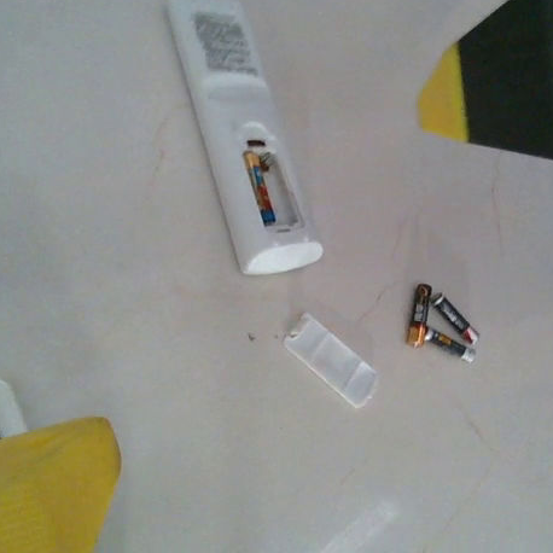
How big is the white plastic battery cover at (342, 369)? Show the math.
True size ≈ 6.2 cm
Edge pixels: (293, 327), (371, 394)
Size in pixels = √((371 - 293)² + (394 - 327)²) = 103 px
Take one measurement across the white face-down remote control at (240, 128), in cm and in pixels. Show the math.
True size ≈ 4.9 cm
Edge pixels: (203, 140), (279, 116)
Size in pixels = √((279 - 203)² + (140 - 116)²) = 80 px
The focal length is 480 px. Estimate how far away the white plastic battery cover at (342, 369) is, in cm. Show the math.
Distance from the camera = focal length · true size / size in pixels = 480 · 6.2 / 103 = 28.9 cm
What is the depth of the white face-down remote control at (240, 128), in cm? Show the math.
Distance from the camera = focal length · true size / size in pixels = 480 · 4.9 / 80 = 29.4 cm
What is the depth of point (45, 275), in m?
0.214
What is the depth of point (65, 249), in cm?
22.2
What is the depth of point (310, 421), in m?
0.257
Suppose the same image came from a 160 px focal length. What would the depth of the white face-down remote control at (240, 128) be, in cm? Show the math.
Distance from the camera = focal length · true size / size in pixels = 160 · 4.9 / 80 = 9.8 cm
